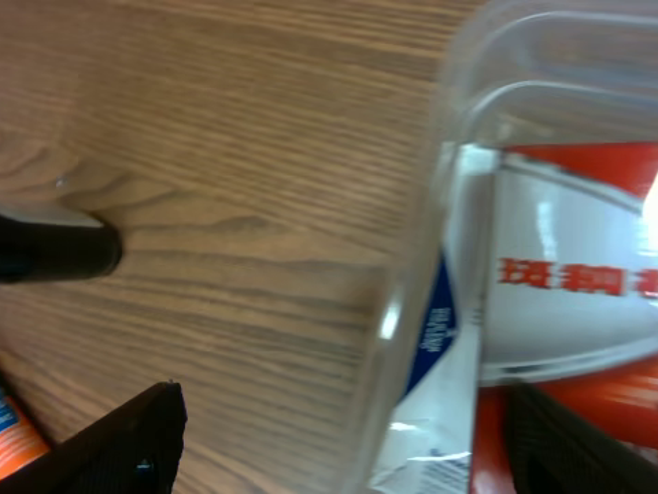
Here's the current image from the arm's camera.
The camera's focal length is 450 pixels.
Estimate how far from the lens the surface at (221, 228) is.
9.0 inches.
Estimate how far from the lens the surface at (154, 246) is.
9.4 inches.
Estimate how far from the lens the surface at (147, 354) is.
9.4 inches.
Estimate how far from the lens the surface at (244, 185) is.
8.8 inches.
